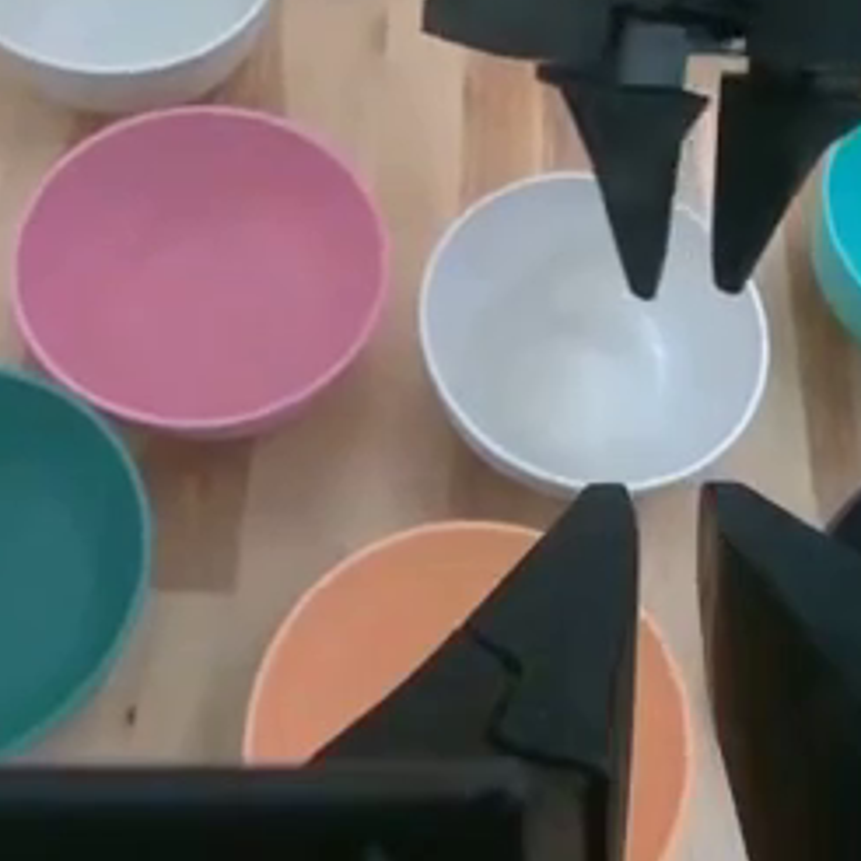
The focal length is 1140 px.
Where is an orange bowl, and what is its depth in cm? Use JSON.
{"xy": [376, 617], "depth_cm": 42.3}
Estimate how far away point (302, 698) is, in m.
0.404
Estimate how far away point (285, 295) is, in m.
0.527
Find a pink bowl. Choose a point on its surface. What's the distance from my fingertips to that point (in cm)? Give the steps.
Where the fingertips would meet: pixel (662, 522), depth ~ 10.9 cm
Pink bowl: pixel (204, 232), depth ~ 53.0 cm
Ahead = object depth - fingertip depth = 53.0 - 10.9 = 42.1 cm
Right of the fingertips ~ -17.3 cm
Down from the fingertips ~ -6.3 cm
Total distance = sqrt(ahead**2 + right**2 + down**2) = sqrt(42.1**2 + (-17.3)**2 + (-6.3)**2) = 45.9 cm
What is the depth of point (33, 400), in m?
0.428
